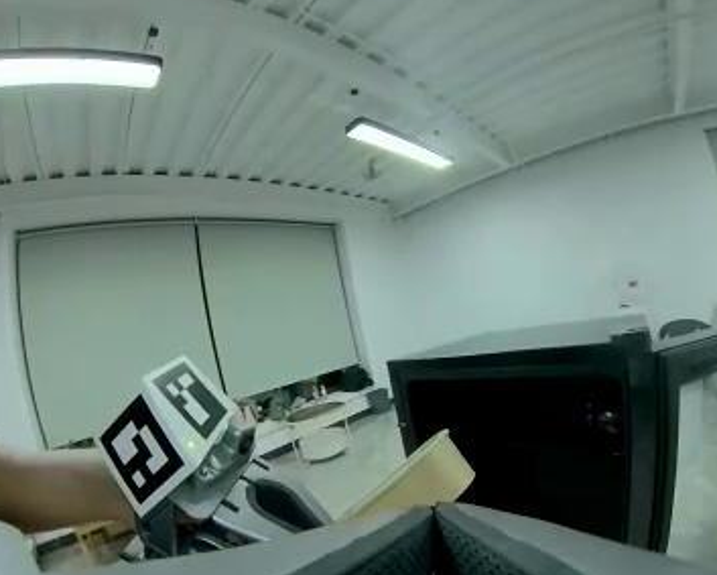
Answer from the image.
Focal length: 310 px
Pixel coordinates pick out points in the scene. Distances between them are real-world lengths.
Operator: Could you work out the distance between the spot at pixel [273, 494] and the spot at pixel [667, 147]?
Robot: about 409.1 cm
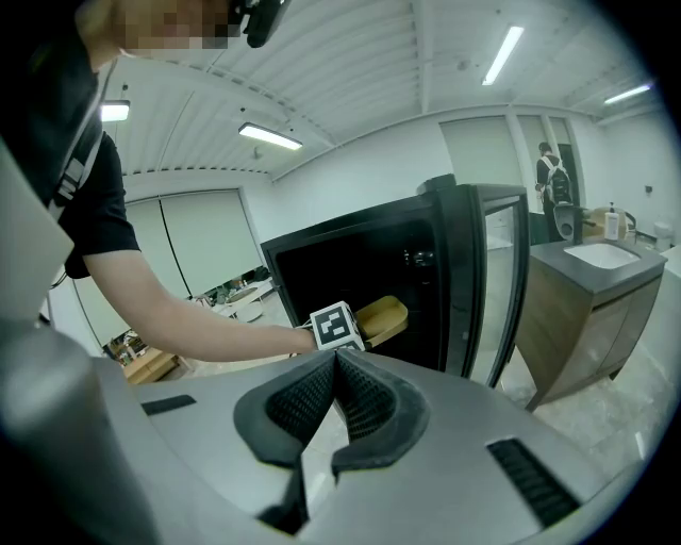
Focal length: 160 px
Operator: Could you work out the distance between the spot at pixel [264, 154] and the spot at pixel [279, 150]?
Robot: about 33.0 cm
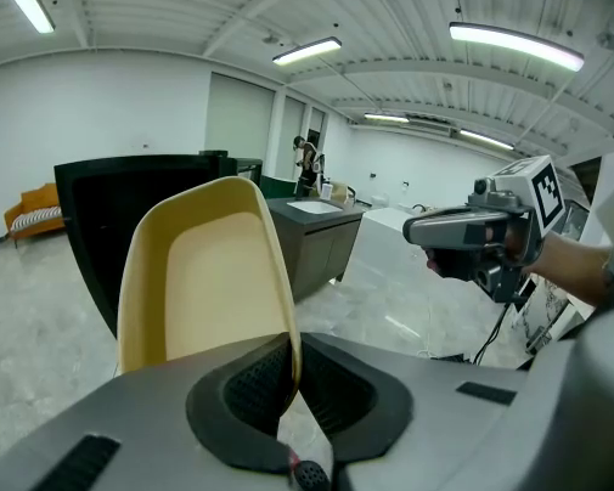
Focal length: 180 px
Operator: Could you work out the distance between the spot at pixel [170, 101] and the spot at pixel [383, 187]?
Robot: about 578.3 cm
